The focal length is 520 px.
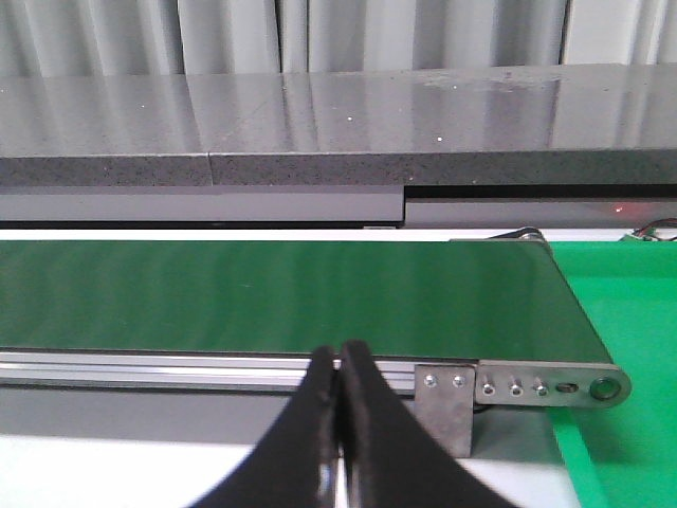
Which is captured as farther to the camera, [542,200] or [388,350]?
[542,200]

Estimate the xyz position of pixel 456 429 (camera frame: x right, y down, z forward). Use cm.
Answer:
(7.2, 11.1, 31.0)

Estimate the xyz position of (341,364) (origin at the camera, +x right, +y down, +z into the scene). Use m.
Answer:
(0.001, 0.024, 0.103)

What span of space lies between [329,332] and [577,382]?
14.1cm

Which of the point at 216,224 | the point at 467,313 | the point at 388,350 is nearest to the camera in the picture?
the point at 388,350

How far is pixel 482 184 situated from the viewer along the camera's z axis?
577 mm

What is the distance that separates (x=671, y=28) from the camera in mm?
1086

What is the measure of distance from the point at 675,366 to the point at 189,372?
0.339 metres

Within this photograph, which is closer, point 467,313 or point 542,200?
point 467,313

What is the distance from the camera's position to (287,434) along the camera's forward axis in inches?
3.08

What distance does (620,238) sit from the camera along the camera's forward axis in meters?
0.571

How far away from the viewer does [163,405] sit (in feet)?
1.214

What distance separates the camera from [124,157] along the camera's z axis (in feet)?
1.970

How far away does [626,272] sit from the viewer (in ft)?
1.606

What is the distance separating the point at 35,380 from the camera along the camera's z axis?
32.5 cm

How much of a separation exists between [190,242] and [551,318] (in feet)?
0.941

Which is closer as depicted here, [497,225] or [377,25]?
[497,225]

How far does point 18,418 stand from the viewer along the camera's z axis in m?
0.363

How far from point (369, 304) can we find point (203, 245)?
166 mm

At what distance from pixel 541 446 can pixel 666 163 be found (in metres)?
0.377

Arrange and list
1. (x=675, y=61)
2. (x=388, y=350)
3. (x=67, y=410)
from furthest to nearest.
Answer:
(x=675, y=61) > (x=67, y=410) > (x=388, y=350)

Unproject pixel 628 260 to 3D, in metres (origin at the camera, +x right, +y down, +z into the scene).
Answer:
(0.272, 0.018, 0.487)

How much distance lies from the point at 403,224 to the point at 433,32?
761 mm
